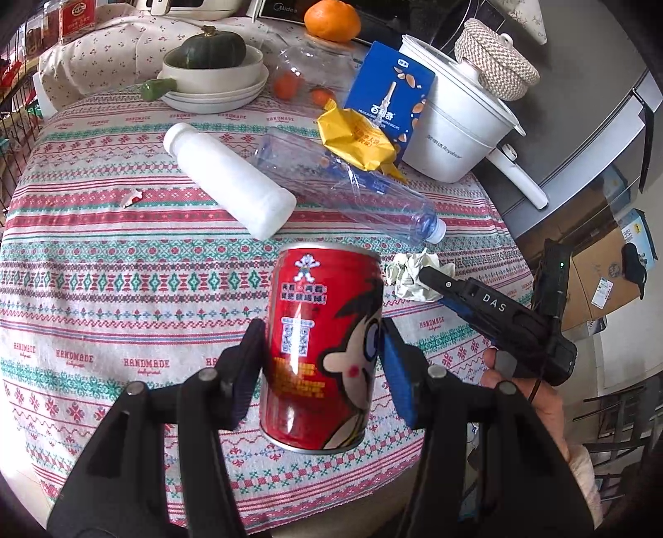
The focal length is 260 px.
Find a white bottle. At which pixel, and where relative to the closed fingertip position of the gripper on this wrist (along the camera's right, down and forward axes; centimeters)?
(232, 181), offset (-7.8, -10.4, 7.7)

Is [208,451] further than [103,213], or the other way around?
[103,213]

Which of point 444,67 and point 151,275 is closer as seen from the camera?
point 151,275

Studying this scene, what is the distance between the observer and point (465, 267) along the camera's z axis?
0.325m

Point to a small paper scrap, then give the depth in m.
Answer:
(132,198), 0.203 m

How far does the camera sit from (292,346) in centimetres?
8.8

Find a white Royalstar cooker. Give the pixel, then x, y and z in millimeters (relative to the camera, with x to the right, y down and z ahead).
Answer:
(451, 137), at (183, -173, 293)

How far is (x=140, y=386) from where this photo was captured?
0.062m

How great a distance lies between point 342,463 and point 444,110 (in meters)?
0.413

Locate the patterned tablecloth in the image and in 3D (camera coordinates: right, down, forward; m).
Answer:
[103, 289], at (-0.187, 0.025, 0.160)

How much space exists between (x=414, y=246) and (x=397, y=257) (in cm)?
5.1

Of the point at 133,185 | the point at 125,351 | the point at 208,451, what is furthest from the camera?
the point at 133,185

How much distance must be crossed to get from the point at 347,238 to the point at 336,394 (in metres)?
0.207

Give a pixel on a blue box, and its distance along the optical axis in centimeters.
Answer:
(389, 95), 24.8 centimeters

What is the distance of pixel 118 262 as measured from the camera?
175mm

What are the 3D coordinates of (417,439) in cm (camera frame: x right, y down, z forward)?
(9.8, 18.1, 19.6)

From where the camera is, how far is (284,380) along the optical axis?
87mm

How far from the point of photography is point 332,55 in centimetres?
28.1

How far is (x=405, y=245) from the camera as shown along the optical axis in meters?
0.301

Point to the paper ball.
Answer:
[408,277]

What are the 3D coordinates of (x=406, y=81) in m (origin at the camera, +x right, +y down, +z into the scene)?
(0.103, -0.216, 0.238)

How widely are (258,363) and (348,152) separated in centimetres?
20.5

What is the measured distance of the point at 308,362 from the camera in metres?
0.086
